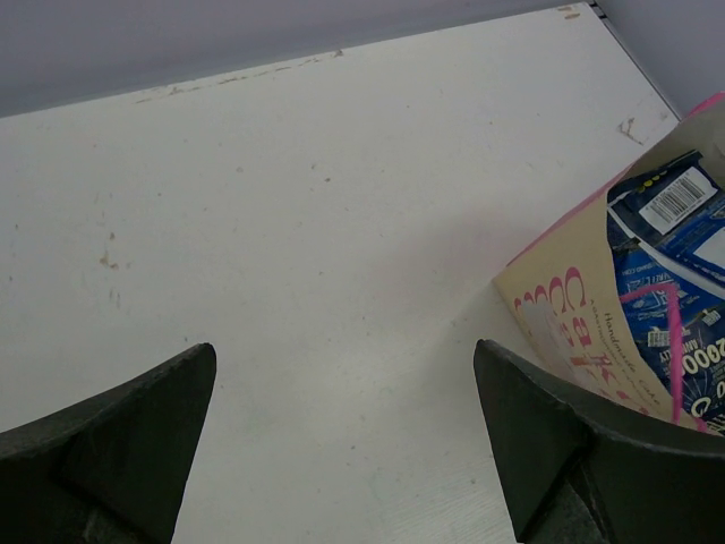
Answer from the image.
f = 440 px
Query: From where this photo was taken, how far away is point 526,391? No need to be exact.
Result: 10 centimetres or so.
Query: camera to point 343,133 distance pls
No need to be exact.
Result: The depth is 58 centimetres.
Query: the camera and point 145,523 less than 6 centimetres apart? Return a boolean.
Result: false
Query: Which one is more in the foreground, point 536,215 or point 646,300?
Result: Point 646,300, by the look of it.
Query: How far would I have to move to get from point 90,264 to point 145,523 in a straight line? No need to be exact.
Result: The distance is about 46 centimetres.
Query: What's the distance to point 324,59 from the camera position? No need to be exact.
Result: 62 centimetres.
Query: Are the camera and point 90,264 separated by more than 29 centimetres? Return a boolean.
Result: true
